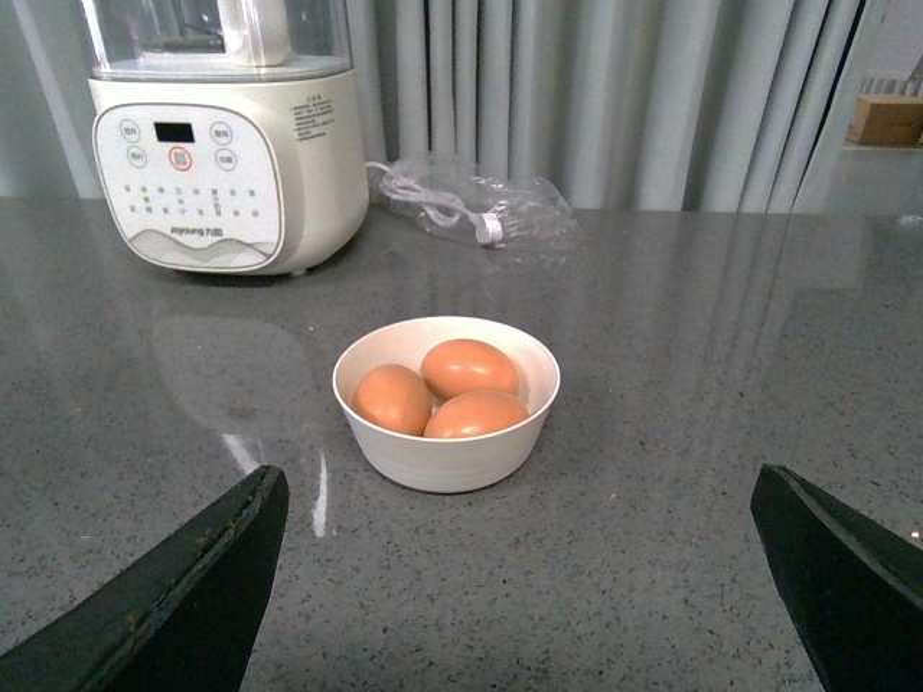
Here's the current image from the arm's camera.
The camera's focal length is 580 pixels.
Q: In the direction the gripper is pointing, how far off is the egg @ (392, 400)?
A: ~6.5 inches.
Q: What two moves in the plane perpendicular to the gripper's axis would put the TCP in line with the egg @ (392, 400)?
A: Left by 1.7 inches, down by 3.8 inches.
